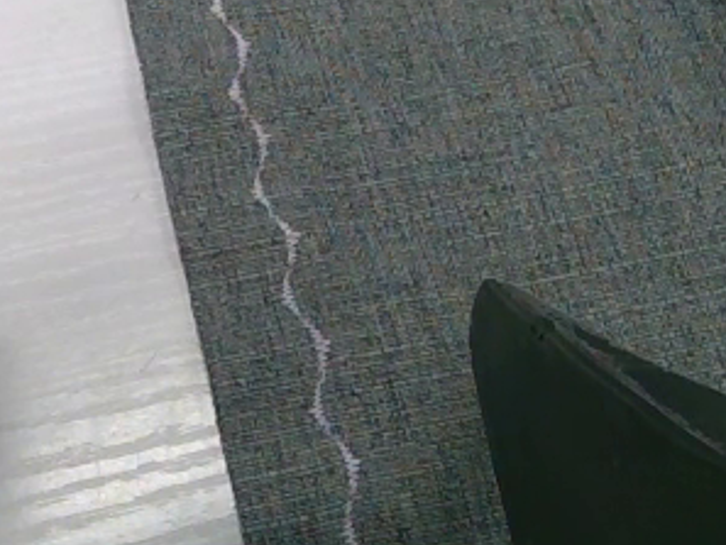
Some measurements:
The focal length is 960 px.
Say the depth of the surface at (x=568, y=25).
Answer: About 21.0 cm
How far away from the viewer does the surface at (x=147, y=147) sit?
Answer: About 18.8 cm
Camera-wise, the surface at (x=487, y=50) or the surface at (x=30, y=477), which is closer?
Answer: The surface at (x=30, y=477)
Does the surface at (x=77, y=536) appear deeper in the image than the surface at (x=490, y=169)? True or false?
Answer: False
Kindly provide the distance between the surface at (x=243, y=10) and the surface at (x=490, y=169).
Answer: About 6.1 cm
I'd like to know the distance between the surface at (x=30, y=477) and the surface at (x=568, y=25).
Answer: About 14.3 cm
